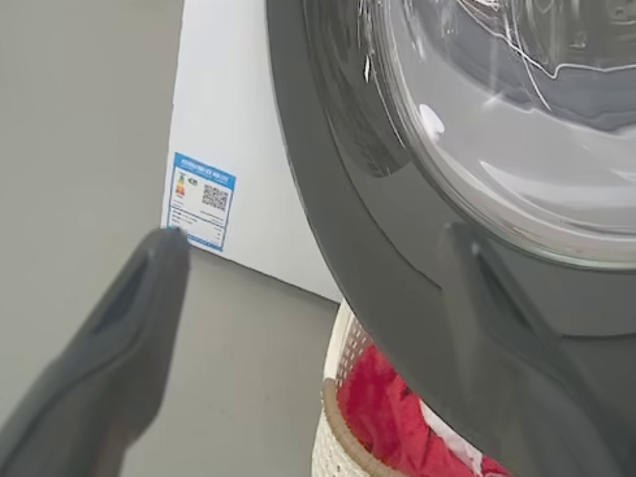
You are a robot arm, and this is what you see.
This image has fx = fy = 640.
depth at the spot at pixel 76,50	90.8cm
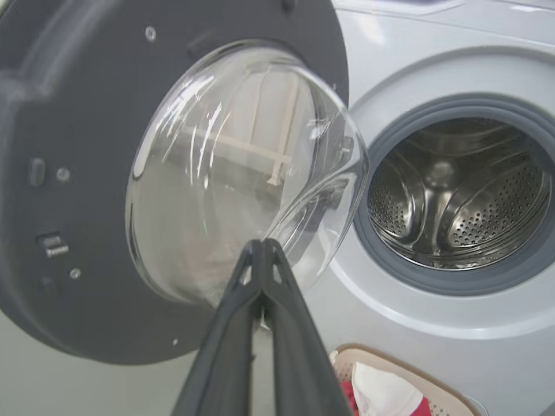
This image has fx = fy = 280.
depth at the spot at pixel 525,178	61.0cm
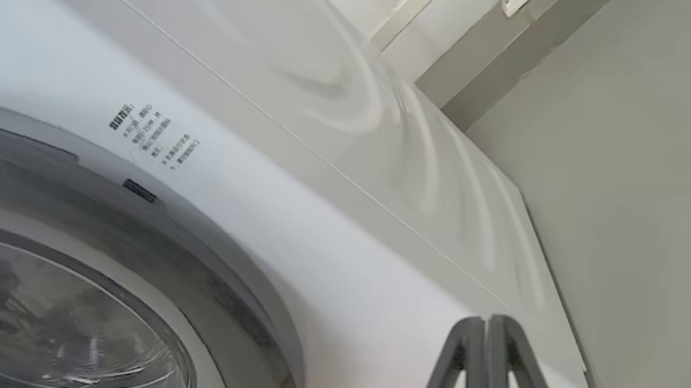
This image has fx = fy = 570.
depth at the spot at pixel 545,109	94.9cm
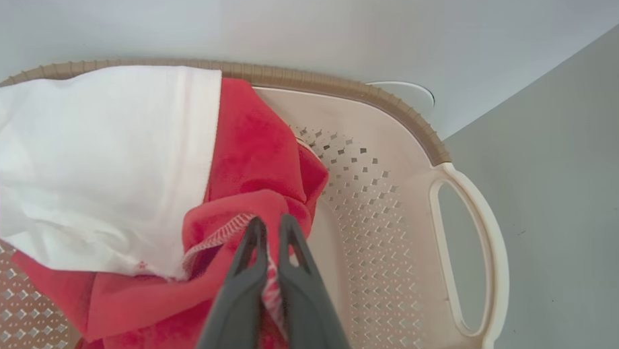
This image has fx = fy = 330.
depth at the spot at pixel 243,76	20.2cm
